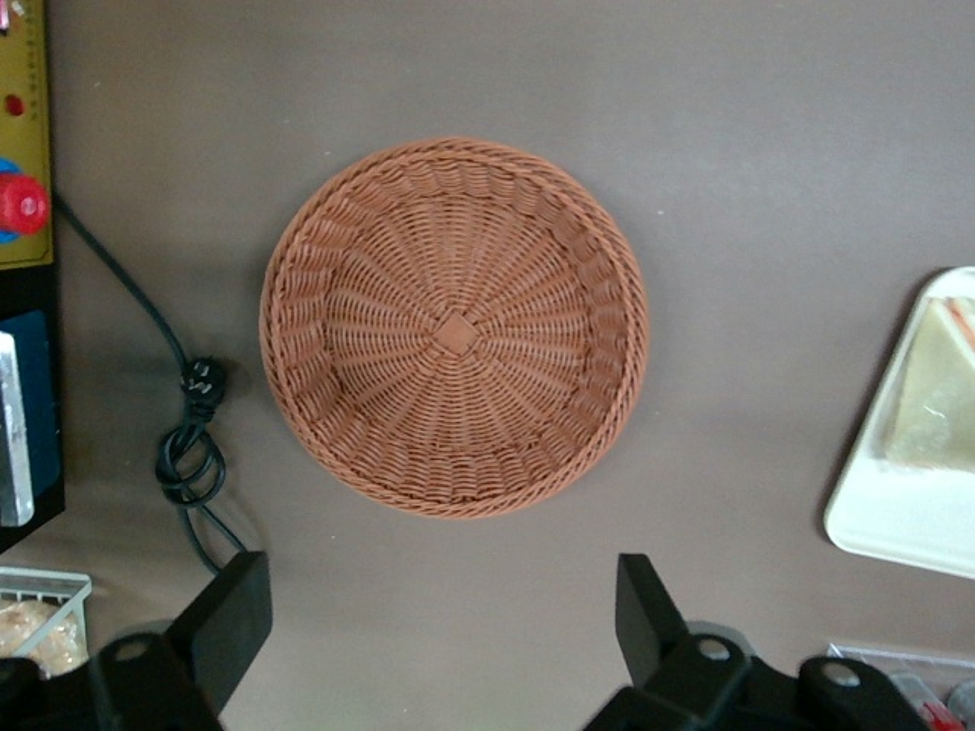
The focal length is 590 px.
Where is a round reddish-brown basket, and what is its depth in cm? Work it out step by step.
Position in the image: (454, 300)
Edge pixels: (261, 328), (646, 328)
Apparent span = 646 - 261 = 385 px
Actual span ≈ 29.0 cm
Depth = focal length × actual span / apparent span = 590 × 29.0 / 385 = 44.4 cm
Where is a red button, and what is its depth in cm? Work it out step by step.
Position in the image: (25, 209)
Edge pixels: (25, 175), (25, 233)
Apparent span = 233 - 175 = 58 px
Actual span ≈ 3.9 cm
Depth = focal length × actual span / apparent span = 590 × 3.9 / 58 = 39.7 cm
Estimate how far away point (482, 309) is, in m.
0.480
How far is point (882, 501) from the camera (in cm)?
53.4
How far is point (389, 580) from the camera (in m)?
0.569
